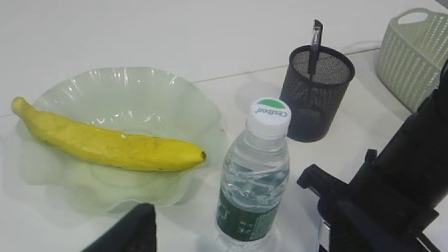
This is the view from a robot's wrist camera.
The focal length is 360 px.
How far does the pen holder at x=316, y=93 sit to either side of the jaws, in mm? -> Right 91 mm
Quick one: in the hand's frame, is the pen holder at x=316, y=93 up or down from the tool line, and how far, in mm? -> Down 41 mm
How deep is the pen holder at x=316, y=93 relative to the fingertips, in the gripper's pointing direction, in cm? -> Around 33.0 cm
